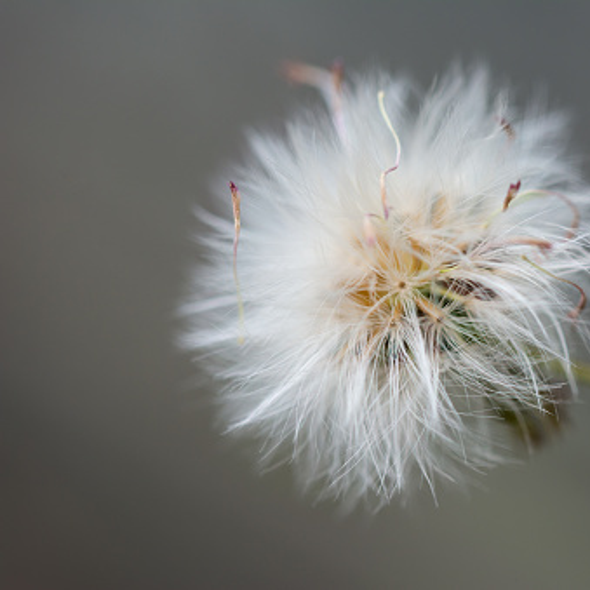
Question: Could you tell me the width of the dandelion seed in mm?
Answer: 23 millimeters

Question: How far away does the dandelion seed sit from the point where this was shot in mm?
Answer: 57 millimeters

